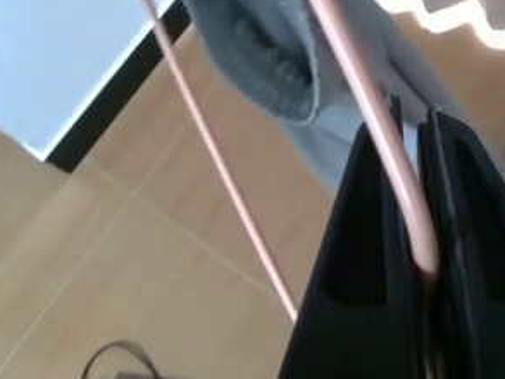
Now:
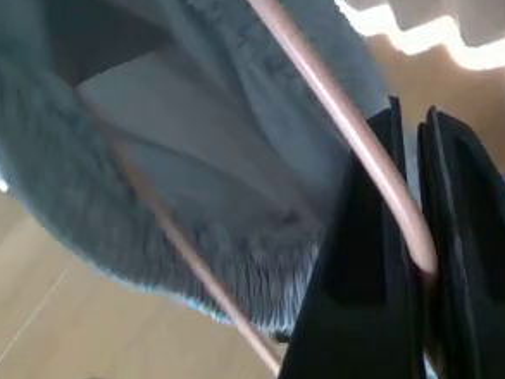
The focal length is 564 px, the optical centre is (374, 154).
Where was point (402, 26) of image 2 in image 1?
[429, 8]
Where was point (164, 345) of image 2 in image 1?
[193, 310]
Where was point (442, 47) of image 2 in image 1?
[468, 26]
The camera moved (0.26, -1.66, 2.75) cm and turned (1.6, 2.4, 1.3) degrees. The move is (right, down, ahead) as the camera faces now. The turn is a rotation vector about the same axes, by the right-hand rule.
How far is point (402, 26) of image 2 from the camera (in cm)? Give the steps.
Match in image 1: (429, 8)
Lens distortion: small
Without the rotation = (429, 8) rotated by (-1.6, -2.4, -1.3) degrees = (402, 24)
Disparity in y = 24 − 26 = -2 px, too small to triangulate
Depth ≈ 135.2 cm
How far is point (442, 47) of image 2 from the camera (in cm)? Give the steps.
Match in image 1: (468, 26)
Lens distortion: small
Without the rotation = (468, 26) rotated by (-1.6, -2.4, -1.3) degrees = (441, 41)
Disparity in y = 41 − 47 = -6 px, too small to triangulate
Depth ≈ 136.1 cm
